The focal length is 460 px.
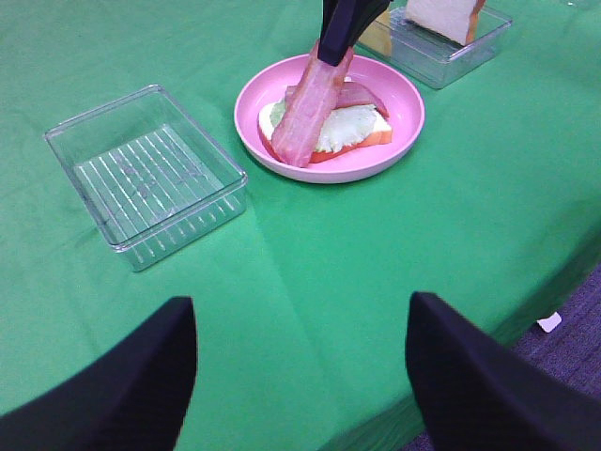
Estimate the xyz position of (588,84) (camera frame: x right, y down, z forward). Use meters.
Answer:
(0.357, -0.149, 0.577)

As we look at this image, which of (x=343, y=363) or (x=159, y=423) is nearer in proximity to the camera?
(x=159, y=423)

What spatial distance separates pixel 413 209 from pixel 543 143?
17.9 cm

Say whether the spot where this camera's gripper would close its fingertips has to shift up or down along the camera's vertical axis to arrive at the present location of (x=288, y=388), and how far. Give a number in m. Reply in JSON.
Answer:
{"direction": "down", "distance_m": 0.106}

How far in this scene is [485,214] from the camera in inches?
17.71

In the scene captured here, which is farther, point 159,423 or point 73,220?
point 73,220

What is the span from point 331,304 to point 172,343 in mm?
304

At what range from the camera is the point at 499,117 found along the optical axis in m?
0.541

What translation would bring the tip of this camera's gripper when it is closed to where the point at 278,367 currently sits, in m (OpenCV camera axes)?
(-0.016, 0.094, 0.239)

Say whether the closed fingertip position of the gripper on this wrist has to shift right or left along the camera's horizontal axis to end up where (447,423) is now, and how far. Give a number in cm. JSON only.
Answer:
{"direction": "right", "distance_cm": 3.0}

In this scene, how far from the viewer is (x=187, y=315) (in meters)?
0.111

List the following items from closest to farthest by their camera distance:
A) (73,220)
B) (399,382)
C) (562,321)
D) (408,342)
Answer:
1. (408,342)
2. (399,382)
3. (73,220)
4. (562,321)

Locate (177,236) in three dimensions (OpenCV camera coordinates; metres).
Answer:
(-0.110, 0.029, 0.423)

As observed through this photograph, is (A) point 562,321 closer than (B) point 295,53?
No

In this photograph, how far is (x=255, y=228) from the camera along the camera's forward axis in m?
0.449

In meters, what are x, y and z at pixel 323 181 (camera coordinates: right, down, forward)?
(0.025, -0.023, 0.467)

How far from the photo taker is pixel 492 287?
399mm

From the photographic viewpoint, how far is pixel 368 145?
0.507 metres

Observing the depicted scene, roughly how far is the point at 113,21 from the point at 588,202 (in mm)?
692

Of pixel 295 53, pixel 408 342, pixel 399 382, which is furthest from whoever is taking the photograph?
pixel 295 53

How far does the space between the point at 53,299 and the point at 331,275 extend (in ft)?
0.801

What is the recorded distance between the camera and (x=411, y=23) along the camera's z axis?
685 mm

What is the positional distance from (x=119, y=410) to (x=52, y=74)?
0.674 metres

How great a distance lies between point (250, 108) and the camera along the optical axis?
0.542m

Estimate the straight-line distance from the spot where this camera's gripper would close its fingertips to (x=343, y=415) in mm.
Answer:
248

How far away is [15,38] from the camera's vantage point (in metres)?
0.704

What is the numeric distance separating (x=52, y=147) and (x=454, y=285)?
0.413 metres
